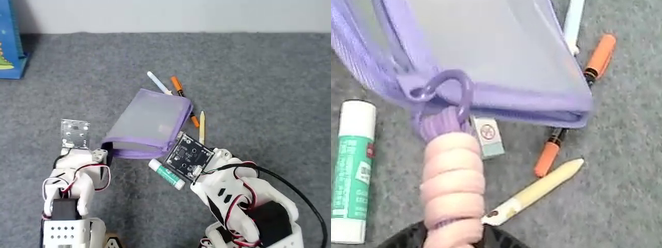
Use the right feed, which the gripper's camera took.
Longest side of the glue stick seen at (351, 173) — how long? (Unit: cm) Tell me briefly.
Somewhere around 8.1 centimetres.
I'm wondering whether the glue stick seen at (351, 173) is less wide than 0.94 centimetres. (yes/no)
No
